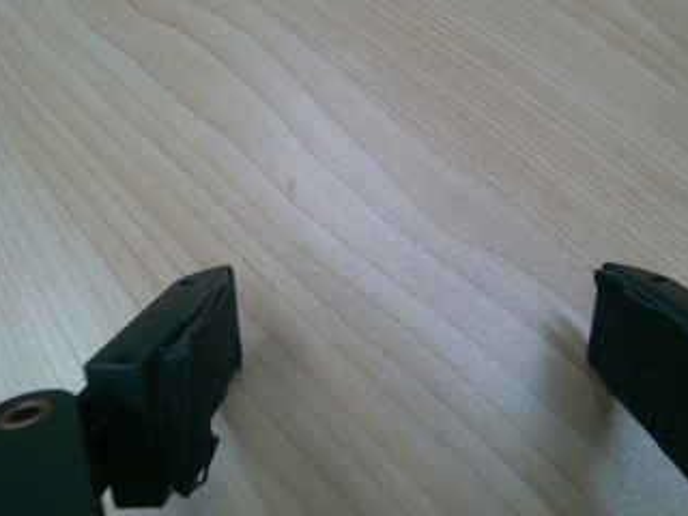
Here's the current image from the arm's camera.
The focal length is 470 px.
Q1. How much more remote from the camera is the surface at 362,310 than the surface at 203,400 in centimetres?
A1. Relative to the surface at 203,400, the surface at 362,310 is further back by 3.6 cm.

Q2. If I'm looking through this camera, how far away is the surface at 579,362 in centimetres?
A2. The picture puts the surface at 579,362 at a depth of 10.1 cm.

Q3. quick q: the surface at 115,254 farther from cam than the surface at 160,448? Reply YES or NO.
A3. YES

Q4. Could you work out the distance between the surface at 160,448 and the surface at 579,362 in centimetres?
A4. The 3D distance between the surface at 160,448 and the surface at 579,362 comes to 8.5 cm.

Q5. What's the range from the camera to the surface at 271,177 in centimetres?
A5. Seen from the camera, the surface at 271,177 lies at a depth of 12.8 cm.

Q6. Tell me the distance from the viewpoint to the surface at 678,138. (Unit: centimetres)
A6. Along the camera's viewing axis, the surface at 678,138 is 12.9 cm out.

